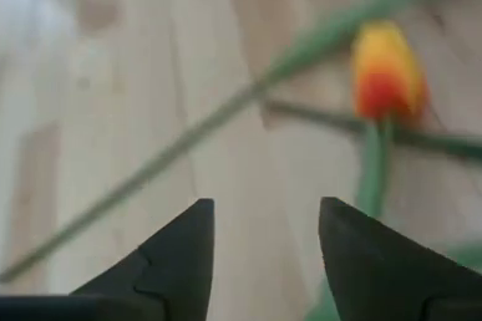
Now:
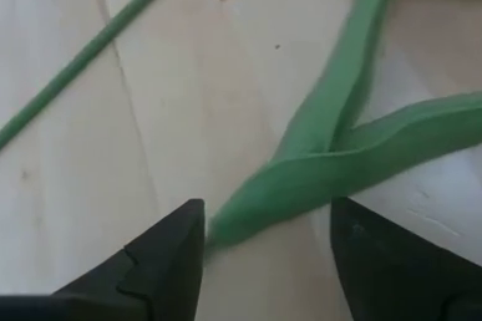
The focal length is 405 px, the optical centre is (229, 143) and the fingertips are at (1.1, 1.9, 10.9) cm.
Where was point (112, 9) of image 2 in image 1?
[189, 125]
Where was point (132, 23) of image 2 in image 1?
[202, 140]
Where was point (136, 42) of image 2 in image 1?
[204, 154]
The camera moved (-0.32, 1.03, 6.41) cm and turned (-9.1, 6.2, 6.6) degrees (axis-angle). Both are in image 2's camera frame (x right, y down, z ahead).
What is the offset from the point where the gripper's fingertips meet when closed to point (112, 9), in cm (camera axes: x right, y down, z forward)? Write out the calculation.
Same point in image 1: (189, 125)
Lens distortion: small
Corrected for the turn = (189, 125) rotated by (9.1, -6.2, -6.6) degrees = (137, 66)
Shift in y = 66 - 9 = 57 px
Pixels from centre = 66 - 143 = -77 px
Depth = (focal length * move down - pixels from centre * move ahead) / shift = (405 * 1.03 - (-77) * 6.41) / 57 = (417.15 - (-493.57)) / 57 = 910.72 / 57 = 16.0 cm
Right of the camera = (x - centre x) * depth / focal length = (112 - 229) * 16.0 / 405 = -4.6 cm
Down from the camera = (y - centre y) * depth / focal length = (9 - 143) * 16.0 / 405 = -5.3 cm
Offset = (right, down, depth) - fingertips = (-4.6, -5.3, 16.0) - (1.1, 1.9, 10.9) = (-5.7, -7.2, 5.1) cm
If I closed now, would that point be between the fingertips? no
